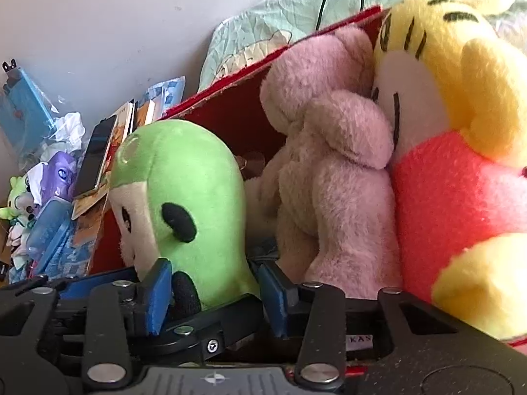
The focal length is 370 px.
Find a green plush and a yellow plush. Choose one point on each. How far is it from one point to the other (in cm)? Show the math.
Green plush: at (176, 198), depth ≈ 17.7 cm
Yellow plush: at (469, 228), depth ≈ 9.9 cm
Gap across the image ≈ 10.3 cm
Depth gap = 17.7 - 9.9 = 7.8 cm
Straight-line distance = sqrt(gap across the image^2 + depth gap^2) = sqrt(10.3^2 + 7.8^2) = 12.9 cm
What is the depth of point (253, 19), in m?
0.568
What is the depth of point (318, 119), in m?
0.158
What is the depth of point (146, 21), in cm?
65.9
